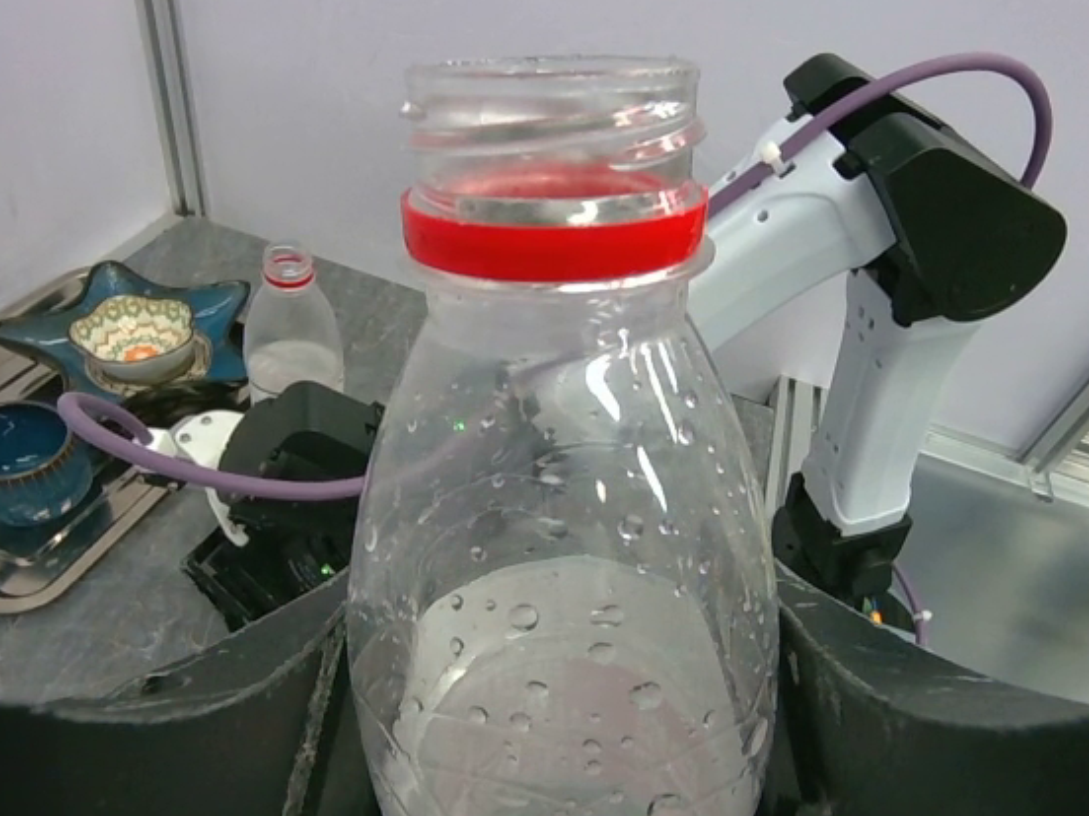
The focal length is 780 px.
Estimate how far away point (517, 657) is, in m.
0.079
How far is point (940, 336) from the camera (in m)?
0.401
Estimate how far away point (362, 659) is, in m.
0.090
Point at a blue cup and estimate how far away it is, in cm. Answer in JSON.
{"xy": [20, 470], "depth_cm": 57.6}
